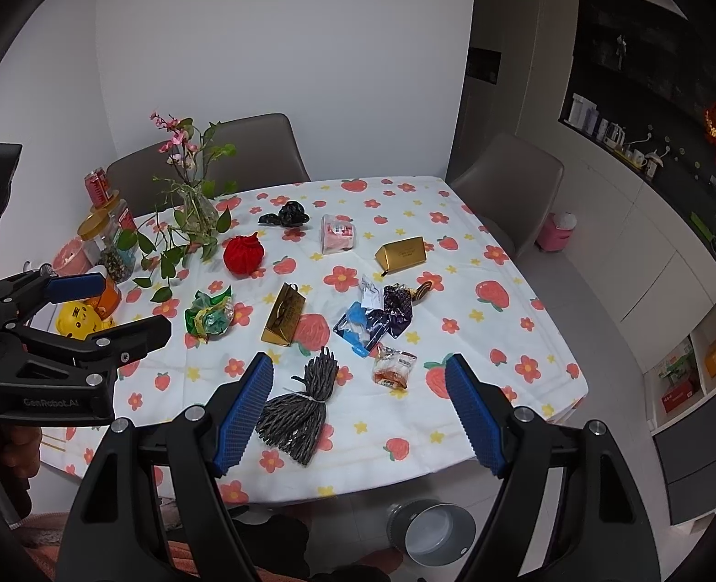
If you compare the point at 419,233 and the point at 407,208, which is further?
the point at 407,208

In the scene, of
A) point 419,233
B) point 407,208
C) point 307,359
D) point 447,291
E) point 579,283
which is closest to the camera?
point 307,359

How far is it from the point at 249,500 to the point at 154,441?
0.328m

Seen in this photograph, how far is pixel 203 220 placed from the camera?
57.7cm

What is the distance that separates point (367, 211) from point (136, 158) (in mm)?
1018

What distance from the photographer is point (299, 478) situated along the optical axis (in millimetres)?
311

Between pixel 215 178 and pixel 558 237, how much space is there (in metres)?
2.167

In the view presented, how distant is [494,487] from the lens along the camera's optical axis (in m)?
0.839

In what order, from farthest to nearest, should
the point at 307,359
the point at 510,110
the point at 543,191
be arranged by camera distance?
the point at 510,110 → the point at 543,191 → the point at 307,359

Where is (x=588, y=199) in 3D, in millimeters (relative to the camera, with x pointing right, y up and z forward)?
(1666, 649, 1443)

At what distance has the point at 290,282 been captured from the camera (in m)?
0.540

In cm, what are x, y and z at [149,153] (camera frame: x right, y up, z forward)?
(-86.9, 56.5, 82.6)

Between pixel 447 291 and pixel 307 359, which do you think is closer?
pixel 307 359

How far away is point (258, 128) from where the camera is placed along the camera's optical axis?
0.984 m

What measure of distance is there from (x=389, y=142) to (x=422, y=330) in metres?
1.113

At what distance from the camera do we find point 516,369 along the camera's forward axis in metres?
0.425

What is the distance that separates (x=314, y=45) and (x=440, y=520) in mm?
1899

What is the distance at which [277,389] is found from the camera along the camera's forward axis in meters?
0.397

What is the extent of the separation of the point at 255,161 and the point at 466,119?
2671 millimetres

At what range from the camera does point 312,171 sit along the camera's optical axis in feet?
4.171

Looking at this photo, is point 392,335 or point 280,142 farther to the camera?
point 280,142

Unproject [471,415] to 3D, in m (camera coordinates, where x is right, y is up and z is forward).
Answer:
(0.042, -0.046, 0.090)

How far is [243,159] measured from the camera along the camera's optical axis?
1.022 metres
